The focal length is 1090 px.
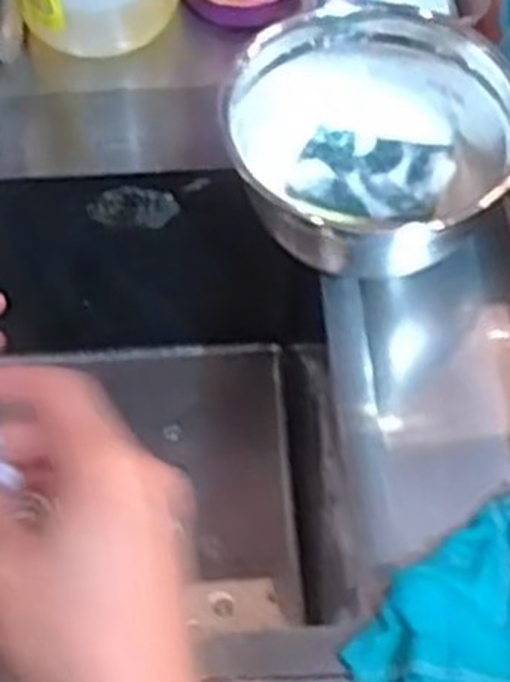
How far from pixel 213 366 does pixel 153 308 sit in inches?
2.66

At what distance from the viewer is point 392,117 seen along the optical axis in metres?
0.67

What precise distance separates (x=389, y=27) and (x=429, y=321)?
18.6 centimetres

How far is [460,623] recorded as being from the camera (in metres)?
0.54

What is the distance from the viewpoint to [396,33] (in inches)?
25.60

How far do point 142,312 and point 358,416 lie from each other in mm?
309

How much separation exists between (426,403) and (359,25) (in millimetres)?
229

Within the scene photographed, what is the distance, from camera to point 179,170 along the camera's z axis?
28.32 inches

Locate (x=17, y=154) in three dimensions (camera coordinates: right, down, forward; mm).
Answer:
(-161, -126, 729)

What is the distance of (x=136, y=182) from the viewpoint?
71.8cm

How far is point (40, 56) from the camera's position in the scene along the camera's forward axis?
30.86 inches

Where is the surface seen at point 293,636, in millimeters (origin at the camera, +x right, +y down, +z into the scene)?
(19, 146, 550)

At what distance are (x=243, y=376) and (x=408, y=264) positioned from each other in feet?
0.90

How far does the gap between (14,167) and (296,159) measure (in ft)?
0.63

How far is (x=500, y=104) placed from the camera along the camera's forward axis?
65.4 centimetres

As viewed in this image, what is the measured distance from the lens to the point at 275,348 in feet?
2.87

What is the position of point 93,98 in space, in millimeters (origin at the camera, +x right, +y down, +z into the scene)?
(-111, -167, 743)

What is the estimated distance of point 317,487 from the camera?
840 mm
